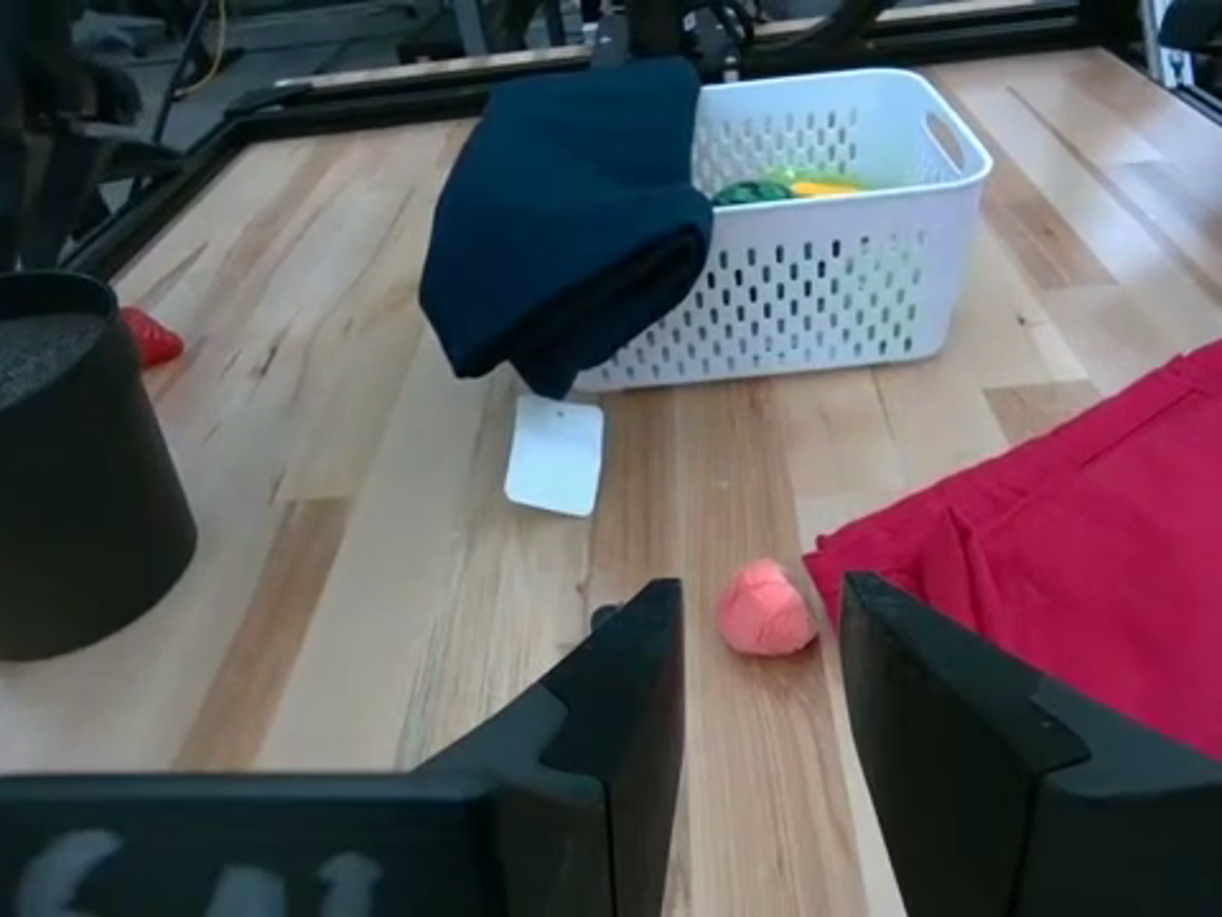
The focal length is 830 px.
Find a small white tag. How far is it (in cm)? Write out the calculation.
Location: (556, 459)
Endpoints: (512, 449), (598, 463)
Span in pixels = sqrt((598 - 512)**2 + (463 - 449)**2) = 87 px
True span ~ 3.4 cm
Depth = focal length * true span / span in pixels = 830 * 3.4 / 87 = 32.4 cm
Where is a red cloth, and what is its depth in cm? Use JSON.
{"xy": [1218, 543], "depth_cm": 26.5}
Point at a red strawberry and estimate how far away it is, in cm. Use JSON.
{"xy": [166, 347], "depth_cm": 43.5}
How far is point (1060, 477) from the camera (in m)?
0.30
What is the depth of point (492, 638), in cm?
28.0
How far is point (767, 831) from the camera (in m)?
0.22
